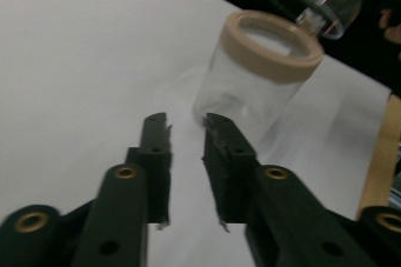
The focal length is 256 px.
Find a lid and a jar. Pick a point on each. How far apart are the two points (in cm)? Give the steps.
Lid: at (327, 13), depth ≈ 20.3 cm
Jar: at (252, 88), depth ≈ 19.1 cm
Offset in the image plane ≈ 9.1 cm
Depth offset = 20.3 − 19.1 = 1.2 cm
Straight-line distance = √(offset in the image plane² + depth offset²) = √(9.1² + 1.2²) = 9.2 cm
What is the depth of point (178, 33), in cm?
35.9
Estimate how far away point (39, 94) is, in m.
0.228
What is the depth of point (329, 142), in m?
0.282
